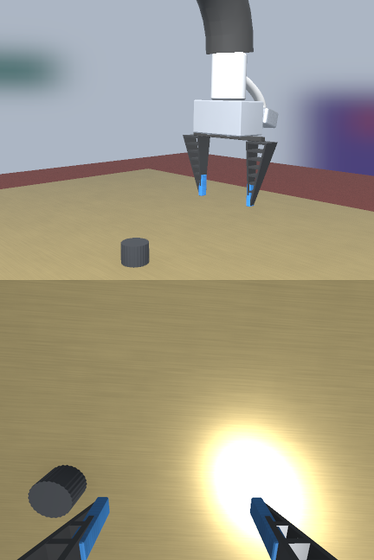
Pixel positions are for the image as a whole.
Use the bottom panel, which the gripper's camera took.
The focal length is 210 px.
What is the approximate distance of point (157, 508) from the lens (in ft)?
0.79

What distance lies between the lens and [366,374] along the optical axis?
20.1 centimetres

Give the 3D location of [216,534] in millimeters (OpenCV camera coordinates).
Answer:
(36, 139, 253)

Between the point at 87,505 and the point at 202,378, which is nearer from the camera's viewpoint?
the point at 202,378

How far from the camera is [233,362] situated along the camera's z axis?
0.643ft

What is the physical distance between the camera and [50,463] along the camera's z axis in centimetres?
22.3

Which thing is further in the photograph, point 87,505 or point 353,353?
point 87,505

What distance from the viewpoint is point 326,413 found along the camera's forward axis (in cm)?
21.1

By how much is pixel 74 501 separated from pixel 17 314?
18.0 cm

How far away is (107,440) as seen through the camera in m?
0.22

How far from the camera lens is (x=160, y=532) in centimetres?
25.1

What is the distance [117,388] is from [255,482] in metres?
0.18

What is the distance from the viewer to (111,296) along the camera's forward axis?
0.589 feet

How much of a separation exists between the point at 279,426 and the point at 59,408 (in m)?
0.22

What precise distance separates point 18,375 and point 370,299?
1.077 ft

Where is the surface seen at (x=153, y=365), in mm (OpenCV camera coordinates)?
(-32, -52, 196)
